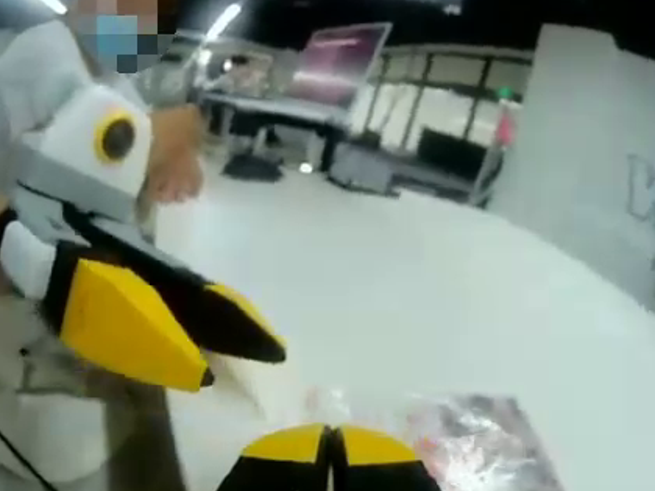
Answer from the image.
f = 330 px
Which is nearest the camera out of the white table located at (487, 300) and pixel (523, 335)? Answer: Pixel (523, 335).
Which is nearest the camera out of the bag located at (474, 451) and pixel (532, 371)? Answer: The bag located at (474, 451).
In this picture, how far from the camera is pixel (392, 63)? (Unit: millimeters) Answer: 4457 millimeters.
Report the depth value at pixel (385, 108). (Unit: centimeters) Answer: 458.1 centimeters.
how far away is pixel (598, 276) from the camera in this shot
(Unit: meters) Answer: 0.807 meters.
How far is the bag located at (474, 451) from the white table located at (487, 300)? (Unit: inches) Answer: 8.7 inches.
